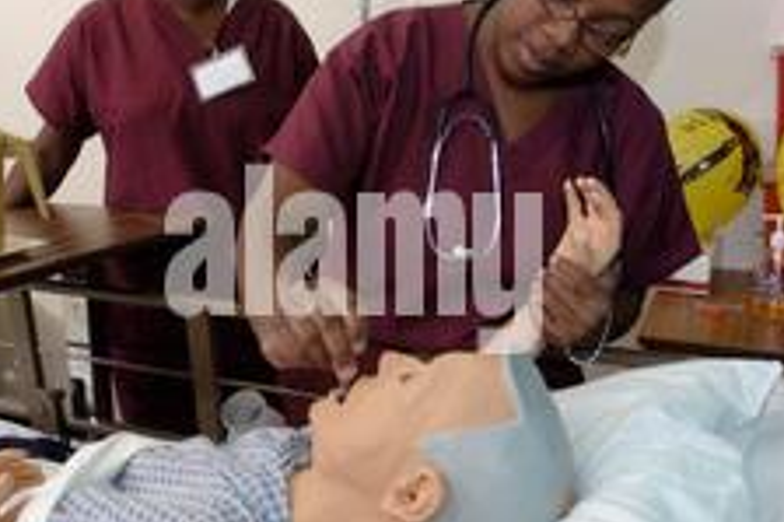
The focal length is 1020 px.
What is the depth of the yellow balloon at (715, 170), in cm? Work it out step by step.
Opposite edges: (676, 115), (709, 245)
Actual size ≈ 29.1 cm
Apparent size = √((709 - 676)² + (245 - 115)²) = 134 px
Depth = focal length · actual size / apparent size = 1020 · 29.1 / 134 = 221.5 cm
